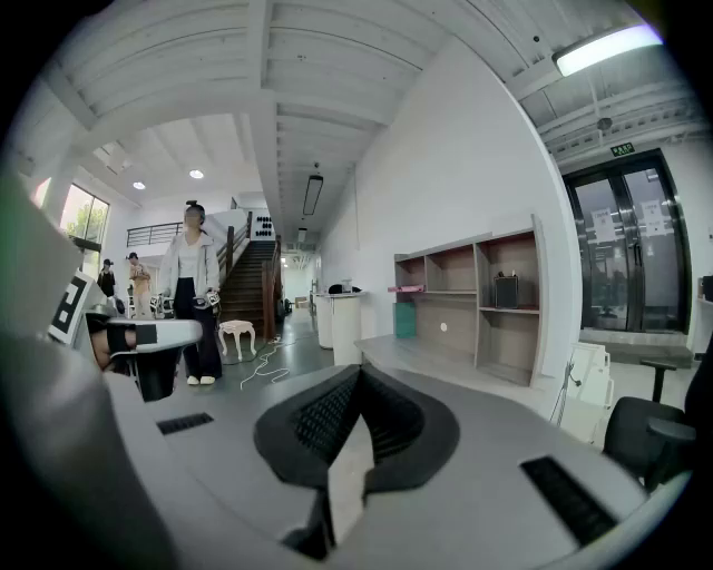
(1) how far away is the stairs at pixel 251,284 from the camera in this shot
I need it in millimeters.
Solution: About 3556 millimeters
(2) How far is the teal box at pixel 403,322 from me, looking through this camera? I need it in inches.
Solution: About 45.8 inches
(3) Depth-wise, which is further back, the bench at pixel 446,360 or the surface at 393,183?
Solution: The surface at 393,183
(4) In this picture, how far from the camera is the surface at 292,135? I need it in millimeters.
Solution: About 1536 millimeters
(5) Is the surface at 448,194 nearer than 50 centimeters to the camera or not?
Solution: No
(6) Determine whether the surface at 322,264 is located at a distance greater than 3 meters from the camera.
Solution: Yes
